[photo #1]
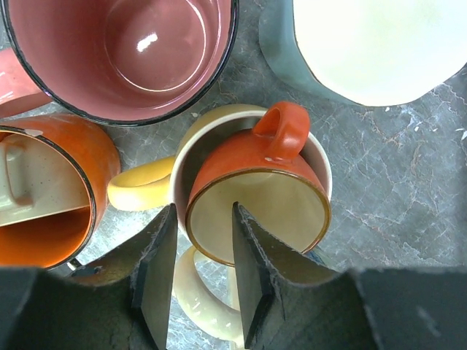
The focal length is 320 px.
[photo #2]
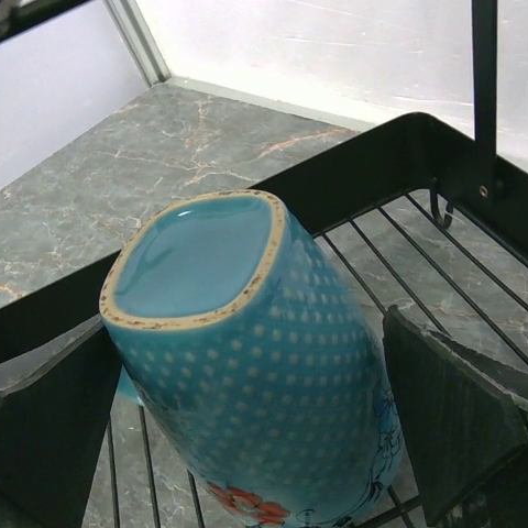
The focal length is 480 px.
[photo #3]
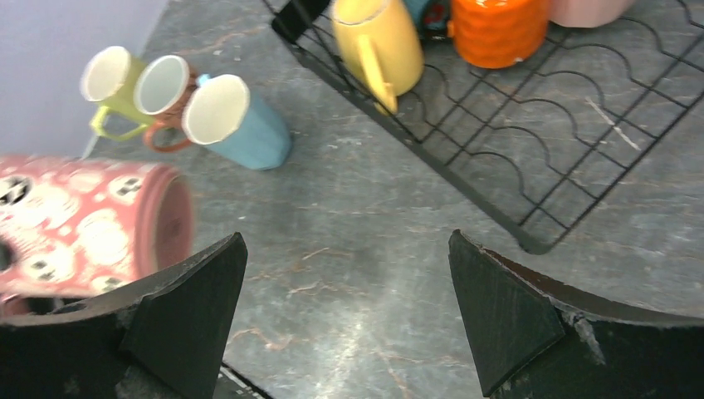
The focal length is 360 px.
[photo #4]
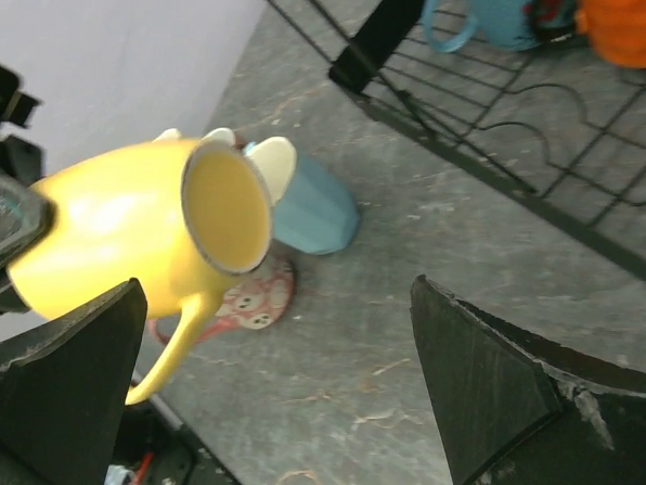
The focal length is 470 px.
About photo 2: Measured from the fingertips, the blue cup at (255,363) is 4.3cm away.
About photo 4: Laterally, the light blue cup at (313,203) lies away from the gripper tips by 2.9cm right.
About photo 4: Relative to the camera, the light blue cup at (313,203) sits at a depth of 39.9cm.
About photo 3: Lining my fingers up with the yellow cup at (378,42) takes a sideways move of 2.7cm right.
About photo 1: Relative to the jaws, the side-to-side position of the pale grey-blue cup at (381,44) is 7.4cm right.
